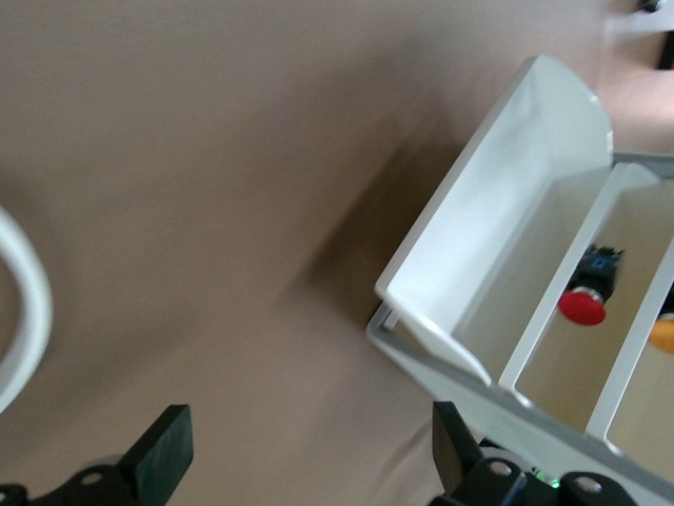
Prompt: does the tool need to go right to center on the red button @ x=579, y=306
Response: yes

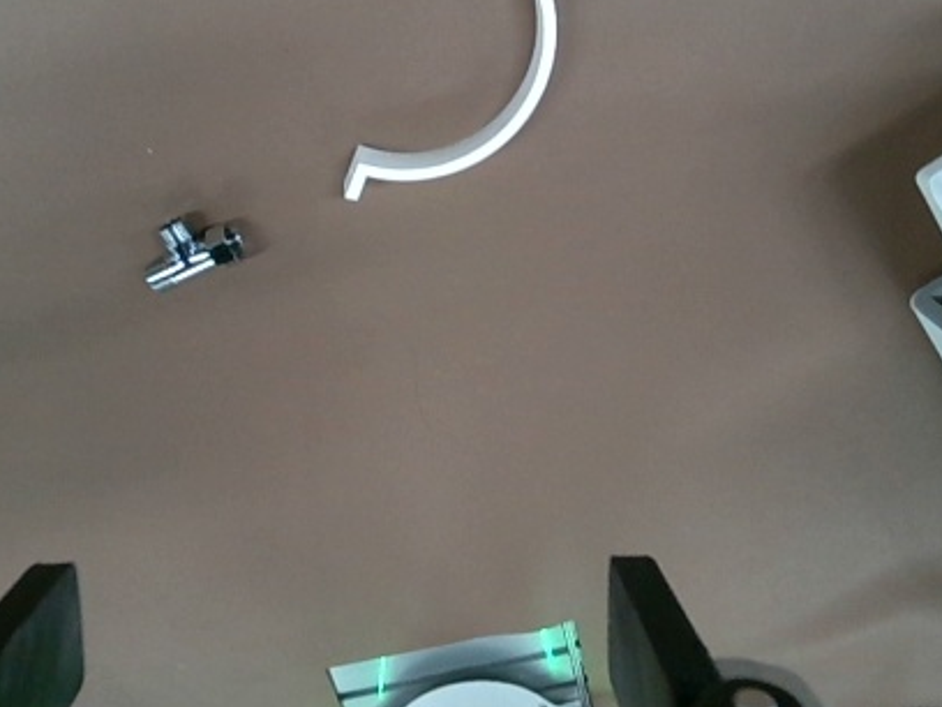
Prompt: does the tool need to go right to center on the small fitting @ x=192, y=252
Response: no

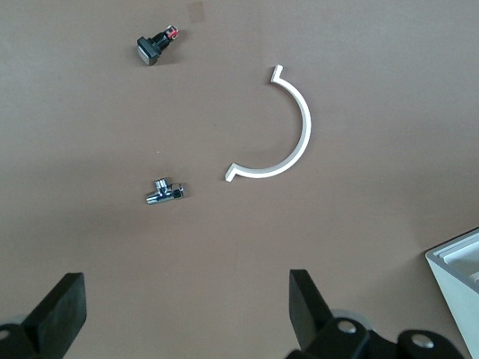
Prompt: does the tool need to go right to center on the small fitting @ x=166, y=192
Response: no

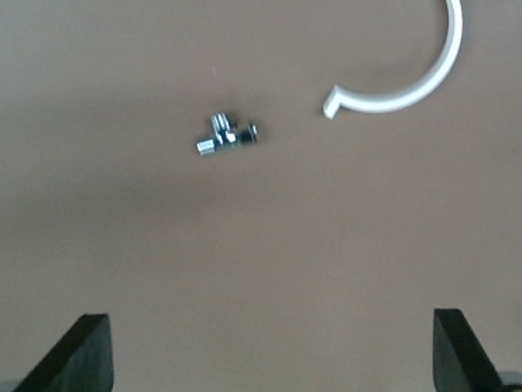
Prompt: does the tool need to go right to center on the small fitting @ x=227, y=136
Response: no

